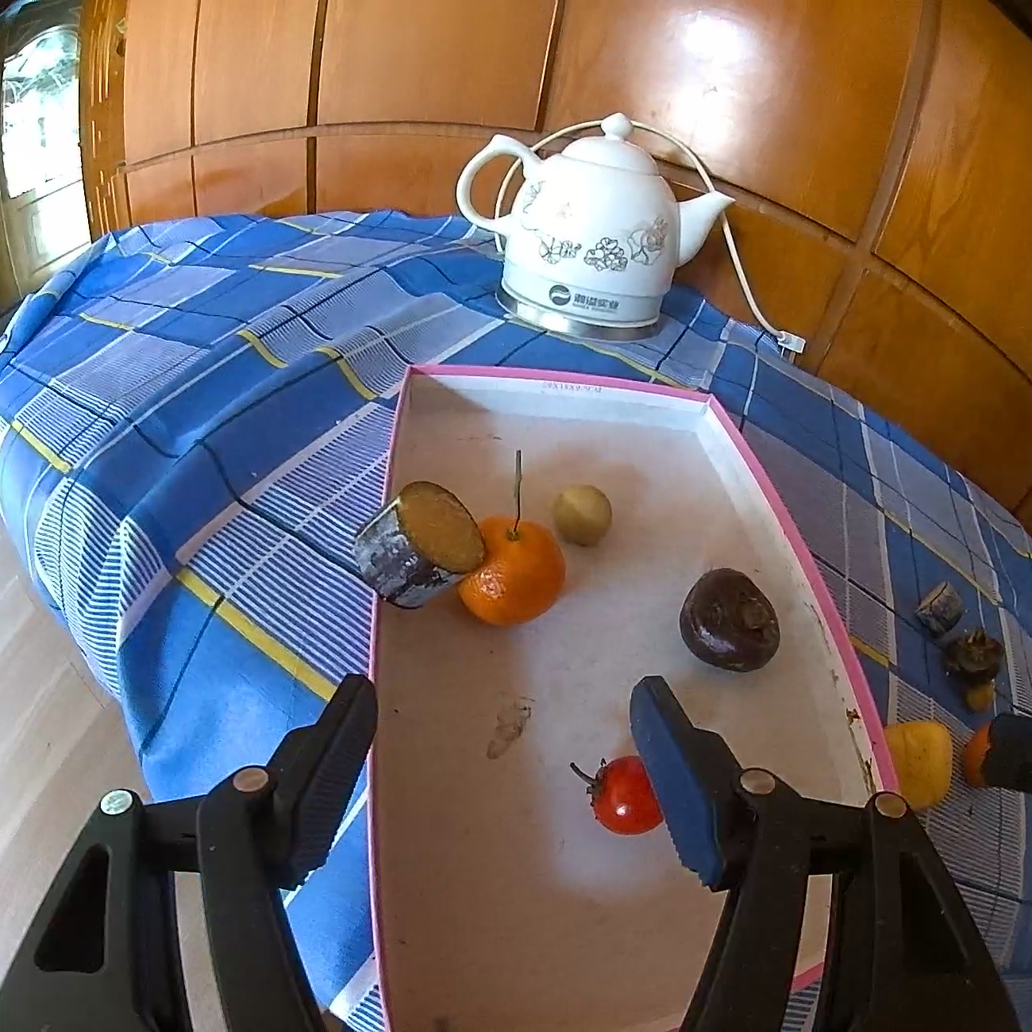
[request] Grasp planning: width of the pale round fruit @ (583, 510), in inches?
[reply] 1.0 in.
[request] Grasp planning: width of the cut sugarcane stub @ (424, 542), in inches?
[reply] 1.6 in.
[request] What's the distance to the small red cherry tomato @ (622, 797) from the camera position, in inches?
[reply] 5.1 in.
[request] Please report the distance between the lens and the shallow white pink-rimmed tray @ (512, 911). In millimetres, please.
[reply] 122 mm.
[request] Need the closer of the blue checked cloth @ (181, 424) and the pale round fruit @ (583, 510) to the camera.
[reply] The pale round fruit.
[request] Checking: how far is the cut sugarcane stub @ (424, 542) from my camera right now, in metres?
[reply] 0.145 m.
